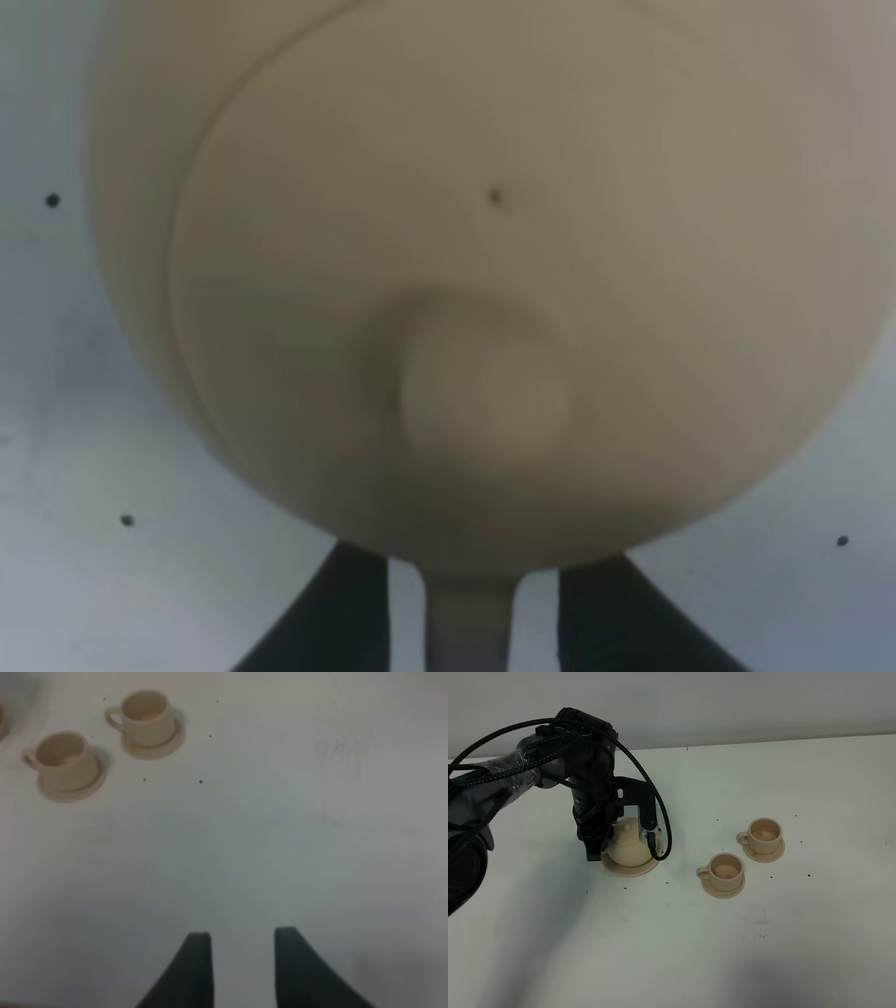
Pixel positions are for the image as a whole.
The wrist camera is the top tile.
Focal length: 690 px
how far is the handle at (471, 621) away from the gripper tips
19 millimeters
